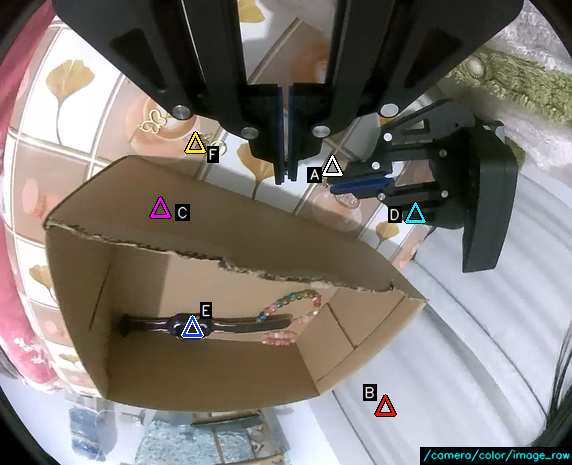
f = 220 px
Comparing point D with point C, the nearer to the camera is point C.
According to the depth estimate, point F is 0.151 m from the camera.
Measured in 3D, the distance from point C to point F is 0.078 m.
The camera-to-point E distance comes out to 0.226 m.
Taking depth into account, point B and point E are 1.475 m apart.
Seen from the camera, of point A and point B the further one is point B.
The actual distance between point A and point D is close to 0.093 m.
